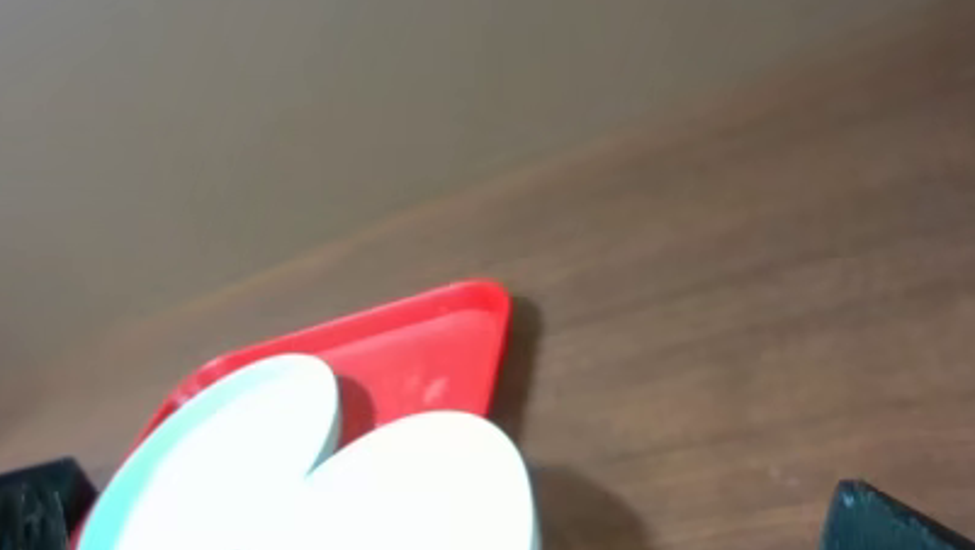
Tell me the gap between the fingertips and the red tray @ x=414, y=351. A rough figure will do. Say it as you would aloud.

Forty centimetres.

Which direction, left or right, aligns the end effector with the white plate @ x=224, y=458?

Left.

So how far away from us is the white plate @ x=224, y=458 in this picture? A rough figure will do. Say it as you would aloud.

Fifty centimetres.

